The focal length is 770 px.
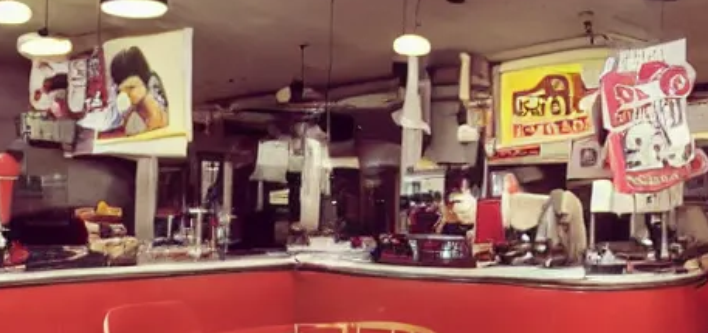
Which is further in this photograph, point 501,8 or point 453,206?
point 501,8

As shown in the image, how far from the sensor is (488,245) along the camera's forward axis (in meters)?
4.71

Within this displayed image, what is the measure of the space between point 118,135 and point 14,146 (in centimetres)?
117

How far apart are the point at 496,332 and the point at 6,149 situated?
3.50 m

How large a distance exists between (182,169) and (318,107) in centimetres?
244

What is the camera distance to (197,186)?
561cm

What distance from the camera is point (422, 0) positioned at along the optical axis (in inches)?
251

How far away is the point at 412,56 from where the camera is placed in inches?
238

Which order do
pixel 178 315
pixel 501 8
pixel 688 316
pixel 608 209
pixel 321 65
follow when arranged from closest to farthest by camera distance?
pixel 178 315 → pixel 688 316 → pixel 608 209 → pixel 501 8 → pixel 321 65

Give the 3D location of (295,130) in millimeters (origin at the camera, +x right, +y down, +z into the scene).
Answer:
(-595, -342, 7387)

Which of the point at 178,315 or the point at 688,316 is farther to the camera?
the point at 688,316

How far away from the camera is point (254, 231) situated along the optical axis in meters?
6.06

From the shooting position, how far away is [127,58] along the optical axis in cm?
470

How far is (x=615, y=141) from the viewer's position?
14.0 feet

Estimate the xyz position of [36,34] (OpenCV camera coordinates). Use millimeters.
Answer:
(-2187, -910, 4990)

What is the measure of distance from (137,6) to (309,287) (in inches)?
81.8

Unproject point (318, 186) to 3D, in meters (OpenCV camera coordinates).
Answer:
(-0.35, 0.18, 6.82)

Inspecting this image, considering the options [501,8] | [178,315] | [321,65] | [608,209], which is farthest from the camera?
[321,65]

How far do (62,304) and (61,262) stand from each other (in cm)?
31

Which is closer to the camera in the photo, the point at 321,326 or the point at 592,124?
the point at 321,326

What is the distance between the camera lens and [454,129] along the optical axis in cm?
759

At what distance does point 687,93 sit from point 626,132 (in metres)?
0.32

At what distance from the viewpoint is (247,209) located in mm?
6105
